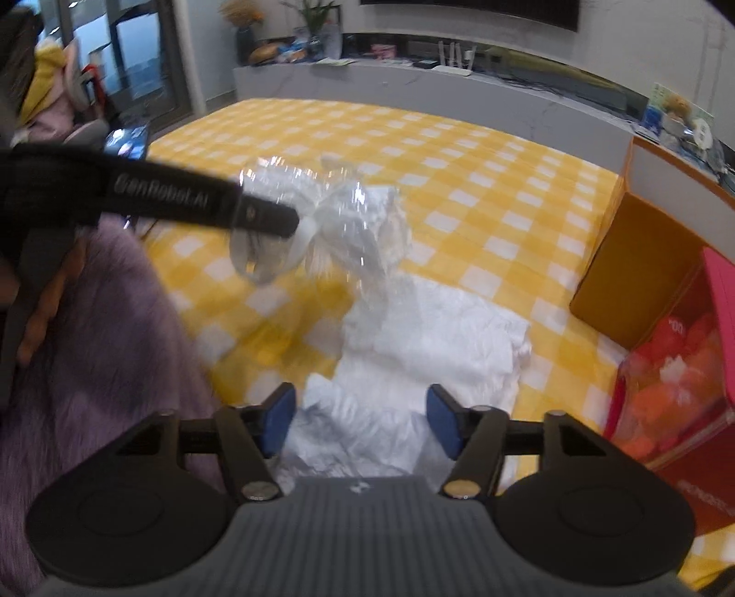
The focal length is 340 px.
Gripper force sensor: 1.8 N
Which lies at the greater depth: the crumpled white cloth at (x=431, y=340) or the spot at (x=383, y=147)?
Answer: the spot at (x=383, y=147)
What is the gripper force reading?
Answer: 1.8 N
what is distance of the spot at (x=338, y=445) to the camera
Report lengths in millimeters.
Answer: 128 mm
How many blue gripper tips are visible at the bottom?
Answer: There are two blue gripper tips.
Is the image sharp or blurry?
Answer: Somewhat blurry
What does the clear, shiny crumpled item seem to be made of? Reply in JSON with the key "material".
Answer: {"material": "plastic"}
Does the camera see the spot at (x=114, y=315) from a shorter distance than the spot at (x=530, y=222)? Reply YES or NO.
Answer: YES
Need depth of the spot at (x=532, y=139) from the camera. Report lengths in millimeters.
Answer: 1366 mm
